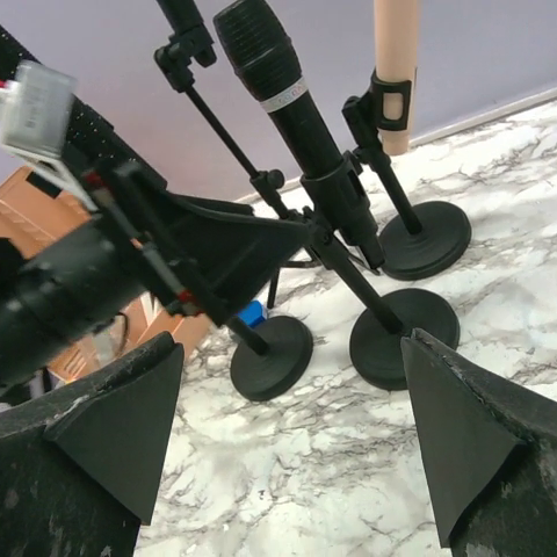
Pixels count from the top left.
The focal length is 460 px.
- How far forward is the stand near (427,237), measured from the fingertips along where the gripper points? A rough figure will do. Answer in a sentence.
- Measured along the approach axis, the fingertips are short of the stand near (427,237) by 284 mm.
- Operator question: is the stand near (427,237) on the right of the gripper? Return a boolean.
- true
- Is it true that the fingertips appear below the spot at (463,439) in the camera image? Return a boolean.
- False.
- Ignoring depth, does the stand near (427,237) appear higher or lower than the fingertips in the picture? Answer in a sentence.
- In the picture, the stand near (427,237) appears higher than the fingertips.
